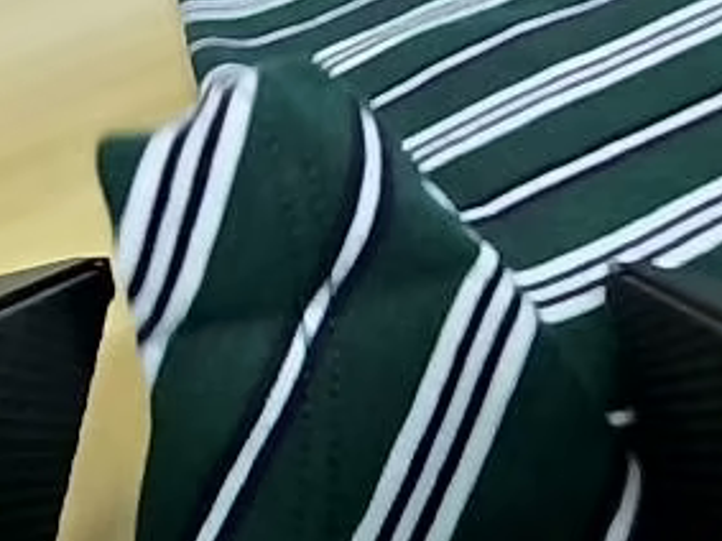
is point (585, 93) closer than 0.29 meters to the camera Yes
Is point (141, 1) more remote from the camera than point (371, 47)? Yes
Distance of point (470, 57) from the lens? I need it in m. 0.147 meters
Range to point (554, 29)? I need it in m. 0.147 meters
How far does point (470, 57) sit from point (246, 276)? I need it in m. 0.074 meters
need distance point (554, 29) to point (475, 292)
I need it in m. 0.076 meters
What's the range from the camera to point (246, 276)? I need it in m. 0.097 meters
